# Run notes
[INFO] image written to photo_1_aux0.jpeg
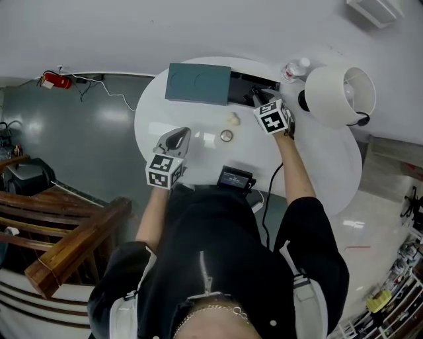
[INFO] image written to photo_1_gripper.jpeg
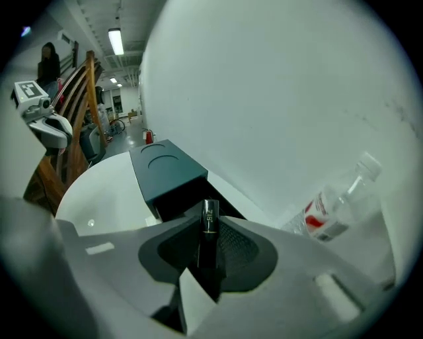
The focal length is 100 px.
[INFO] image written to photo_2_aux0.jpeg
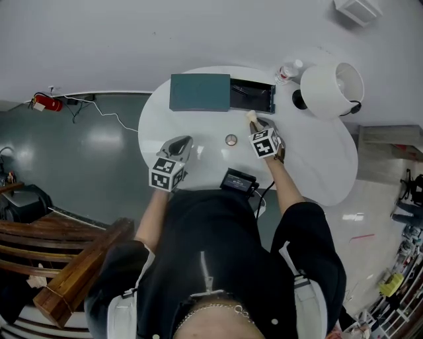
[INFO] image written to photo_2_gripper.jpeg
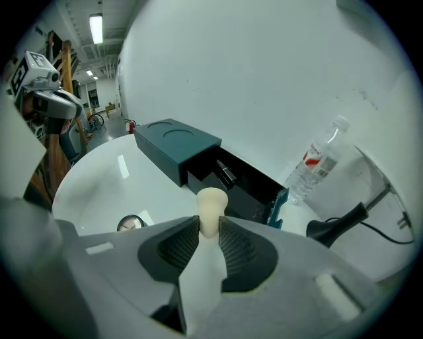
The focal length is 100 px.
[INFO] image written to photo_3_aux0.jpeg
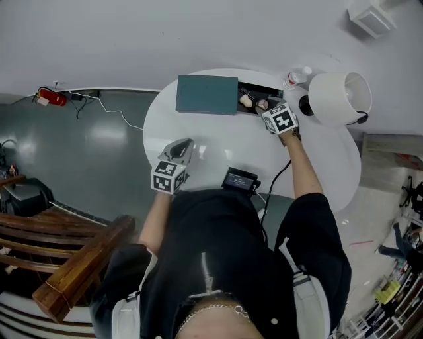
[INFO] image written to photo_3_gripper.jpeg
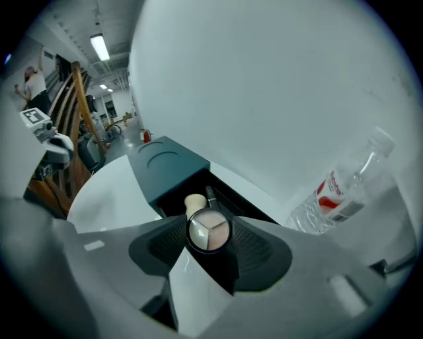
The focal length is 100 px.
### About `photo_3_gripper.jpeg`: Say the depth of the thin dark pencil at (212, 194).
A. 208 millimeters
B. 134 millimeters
A. 208 millimeters

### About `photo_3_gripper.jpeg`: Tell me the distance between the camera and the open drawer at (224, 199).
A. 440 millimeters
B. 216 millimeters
B. 216 millimeters

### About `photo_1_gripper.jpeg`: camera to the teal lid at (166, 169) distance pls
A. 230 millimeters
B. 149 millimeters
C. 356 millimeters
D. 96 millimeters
A. 230 millimeters

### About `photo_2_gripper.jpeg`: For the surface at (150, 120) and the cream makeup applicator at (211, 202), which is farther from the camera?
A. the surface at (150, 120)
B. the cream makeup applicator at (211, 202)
A. the surface at (150, 120)

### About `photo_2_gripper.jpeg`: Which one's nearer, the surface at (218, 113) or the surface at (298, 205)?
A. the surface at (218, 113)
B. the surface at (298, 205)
B. the surface at (298, 205)

